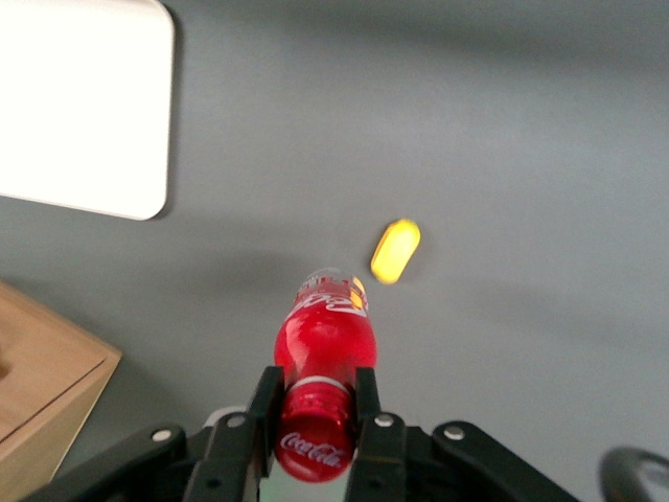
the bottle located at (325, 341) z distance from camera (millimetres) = 167
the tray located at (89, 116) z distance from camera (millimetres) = 504
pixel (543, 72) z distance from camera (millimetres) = 464
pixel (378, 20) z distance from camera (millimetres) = 458
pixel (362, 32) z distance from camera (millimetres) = 462
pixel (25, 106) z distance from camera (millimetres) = 504
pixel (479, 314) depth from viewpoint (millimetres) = 548
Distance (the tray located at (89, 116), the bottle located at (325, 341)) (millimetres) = 502
